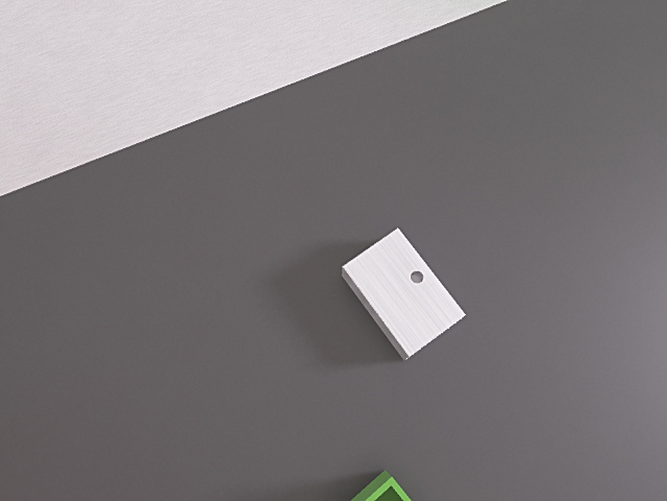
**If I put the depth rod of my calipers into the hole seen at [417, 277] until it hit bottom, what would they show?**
roughly 10 mm

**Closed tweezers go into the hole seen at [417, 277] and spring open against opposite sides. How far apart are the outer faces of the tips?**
roughly 8 mm

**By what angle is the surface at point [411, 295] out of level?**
roughly 0 degrees

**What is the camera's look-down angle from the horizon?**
roughly 74 degrees

